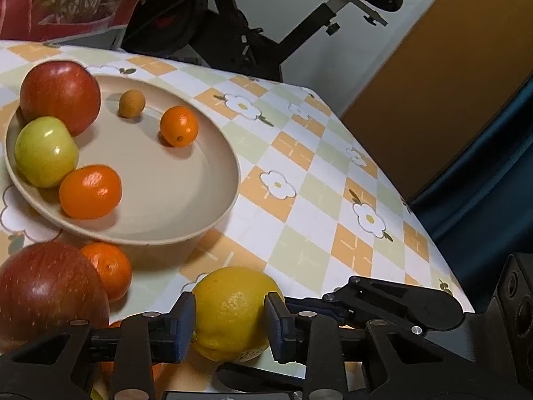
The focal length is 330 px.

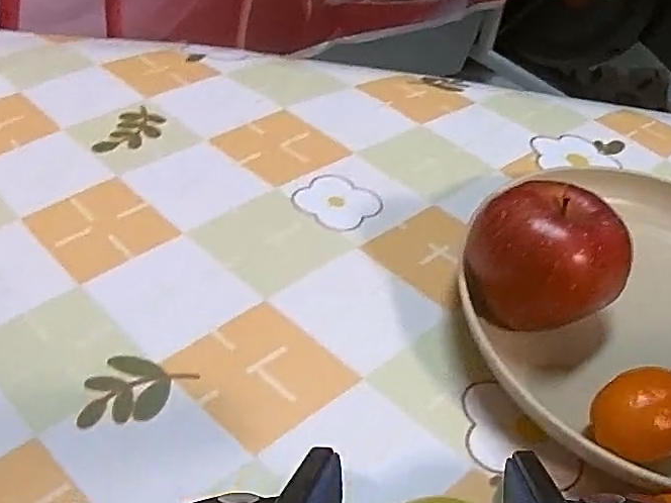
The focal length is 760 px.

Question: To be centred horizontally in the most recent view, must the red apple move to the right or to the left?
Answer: left

